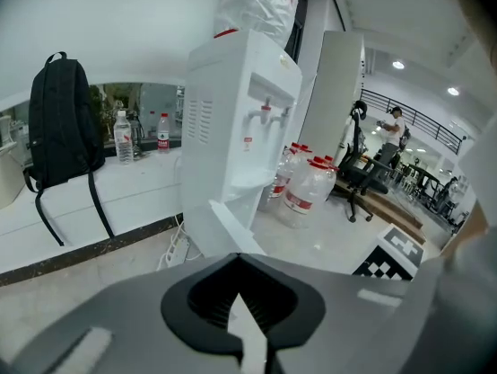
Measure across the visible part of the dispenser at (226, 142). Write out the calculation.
Actual size ≈ 37.6 cm
Edges: (182, 138), (282, 149)
Size in the image = √((282 - 182)² + (149 - 138)²) = 101 px
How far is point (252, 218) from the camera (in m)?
0.734
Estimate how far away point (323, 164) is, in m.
0.752
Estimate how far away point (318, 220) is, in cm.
108.1
